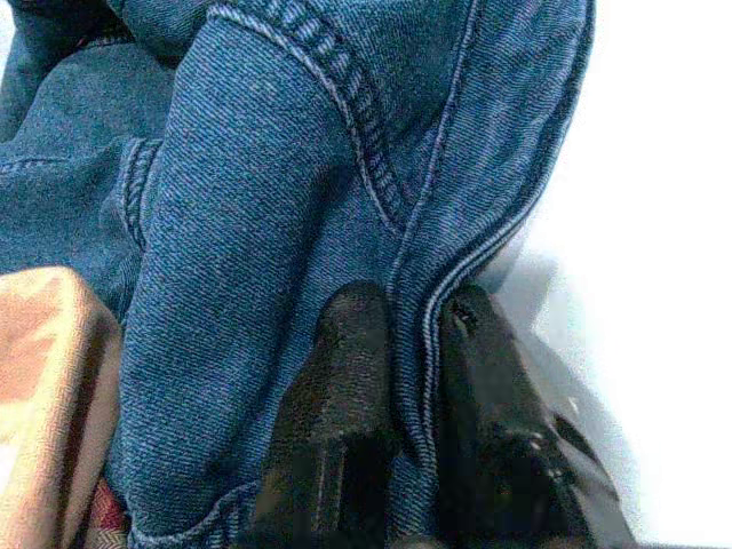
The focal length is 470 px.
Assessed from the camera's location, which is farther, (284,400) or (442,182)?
(442,182)

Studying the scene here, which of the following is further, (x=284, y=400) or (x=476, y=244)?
(x=476, y=244)

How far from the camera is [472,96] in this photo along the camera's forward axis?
3.91 inches

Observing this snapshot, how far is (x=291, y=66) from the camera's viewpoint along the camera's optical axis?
76 mm

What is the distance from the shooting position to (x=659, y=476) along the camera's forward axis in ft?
0.252

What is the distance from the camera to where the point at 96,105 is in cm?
14.8

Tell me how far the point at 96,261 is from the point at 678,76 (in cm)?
14.6

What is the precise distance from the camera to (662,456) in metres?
0.077

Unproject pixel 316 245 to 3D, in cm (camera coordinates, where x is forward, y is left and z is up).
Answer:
(9.3, 1.1, 0.7)

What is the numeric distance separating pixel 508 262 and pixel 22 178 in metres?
0.133

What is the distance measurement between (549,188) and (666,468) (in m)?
0.055

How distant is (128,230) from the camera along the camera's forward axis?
11.6cm

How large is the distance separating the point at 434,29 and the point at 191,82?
4.7cm

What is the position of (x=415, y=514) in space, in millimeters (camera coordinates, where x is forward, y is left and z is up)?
(75, -7, -38)

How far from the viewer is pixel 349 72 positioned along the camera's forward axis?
0.261 ft

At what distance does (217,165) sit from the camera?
7.8 cm

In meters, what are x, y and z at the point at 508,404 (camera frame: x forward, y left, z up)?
(0.061, -0.018, -0.017)

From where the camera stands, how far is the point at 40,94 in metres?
0.159

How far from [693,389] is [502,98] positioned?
0.067 metres

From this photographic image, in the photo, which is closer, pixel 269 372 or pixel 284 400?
pixel 284 400

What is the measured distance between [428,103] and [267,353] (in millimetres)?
61
